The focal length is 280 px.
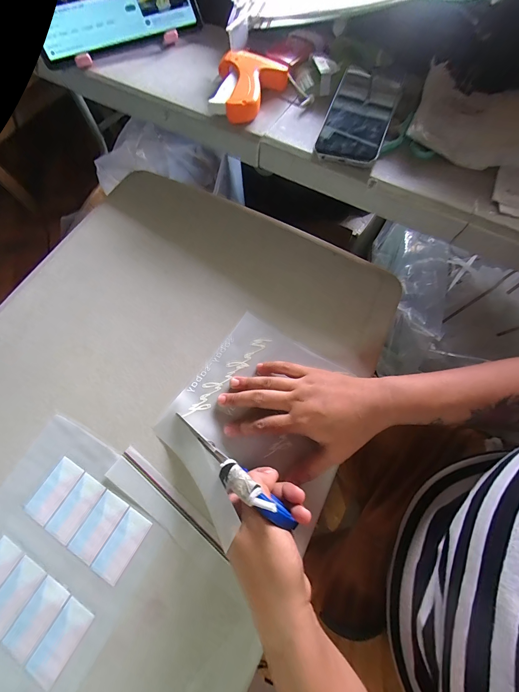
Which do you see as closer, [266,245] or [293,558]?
[293,558]

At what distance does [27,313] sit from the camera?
14.33 inches

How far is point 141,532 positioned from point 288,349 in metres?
0.249

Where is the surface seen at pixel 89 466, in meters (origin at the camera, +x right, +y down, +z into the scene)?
(-0.186, 0.131, 0.309)

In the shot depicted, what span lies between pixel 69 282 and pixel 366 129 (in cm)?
41.8

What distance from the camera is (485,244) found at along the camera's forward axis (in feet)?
1.049

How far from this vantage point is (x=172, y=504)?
11.62 inches

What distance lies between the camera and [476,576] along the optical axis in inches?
7.66

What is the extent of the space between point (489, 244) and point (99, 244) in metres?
0.491

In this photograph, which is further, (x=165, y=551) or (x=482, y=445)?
(x=482, y=445)

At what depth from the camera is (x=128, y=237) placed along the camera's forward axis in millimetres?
402

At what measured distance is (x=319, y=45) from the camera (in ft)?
1.277

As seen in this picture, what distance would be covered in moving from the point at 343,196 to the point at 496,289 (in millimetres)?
368

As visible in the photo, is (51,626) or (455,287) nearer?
(51,626)

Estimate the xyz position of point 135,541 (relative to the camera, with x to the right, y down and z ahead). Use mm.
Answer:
(-125, 196, 284)

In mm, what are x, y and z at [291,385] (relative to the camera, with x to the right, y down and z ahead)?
(35, 43, 303)

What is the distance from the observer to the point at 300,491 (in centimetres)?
26.0

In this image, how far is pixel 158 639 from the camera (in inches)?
10.07

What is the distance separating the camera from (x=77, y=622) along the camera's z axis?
0.262 m

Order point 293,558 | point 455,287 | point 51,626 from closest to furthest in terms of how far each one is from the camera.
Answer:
point 293,558 → point 51,626 → point 455,287

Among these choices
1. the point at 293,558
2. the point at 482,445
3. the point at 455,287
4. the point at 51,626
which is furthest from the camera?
the point at 455,287

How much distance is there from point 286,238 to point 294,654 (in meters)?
0.415

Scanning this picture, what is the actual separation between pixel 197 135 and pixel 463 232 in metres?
0.371
